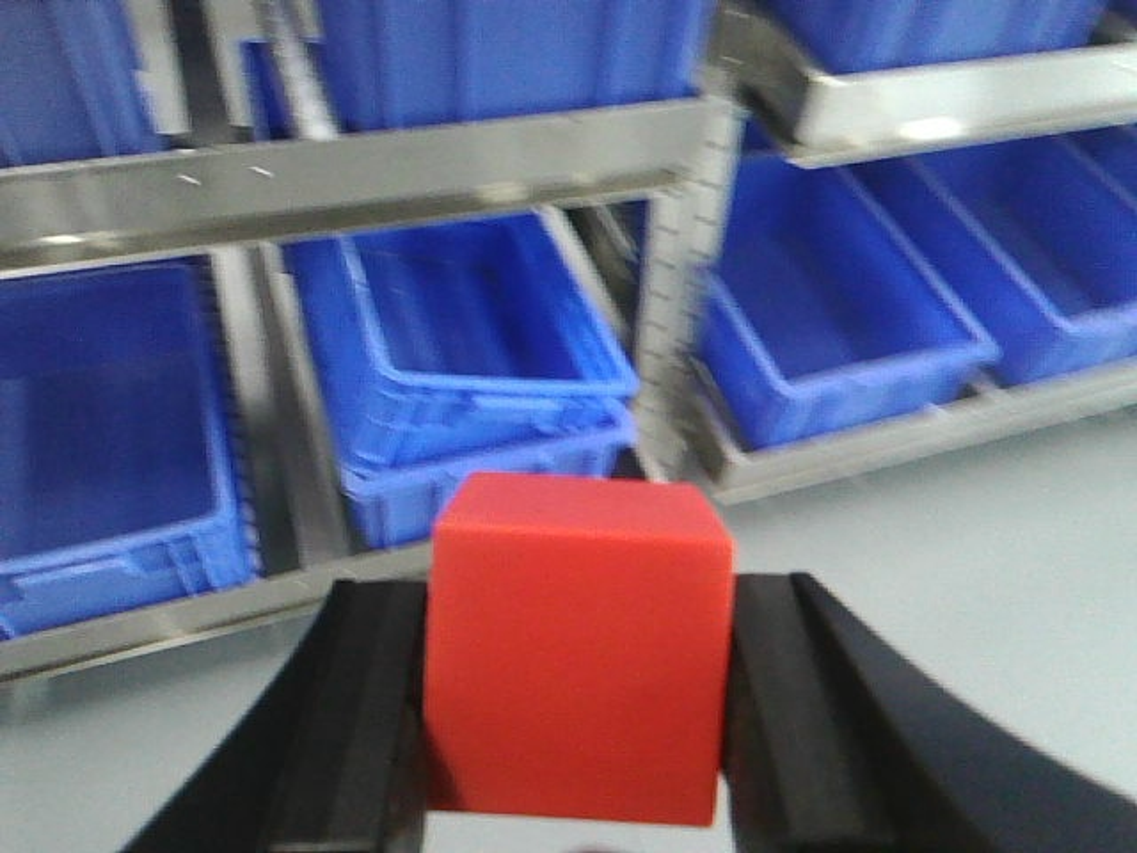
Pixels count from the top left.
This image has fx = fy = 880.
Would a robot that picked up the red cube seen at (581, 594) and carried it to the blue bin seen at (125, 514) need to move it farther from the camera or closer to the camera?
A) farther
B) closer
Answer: A)
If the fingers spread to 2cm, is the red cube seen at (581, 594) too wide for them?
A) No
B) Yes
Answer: B)
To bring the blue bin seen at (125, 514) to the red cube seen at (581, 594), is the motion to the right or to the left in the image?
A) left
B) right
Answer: B)
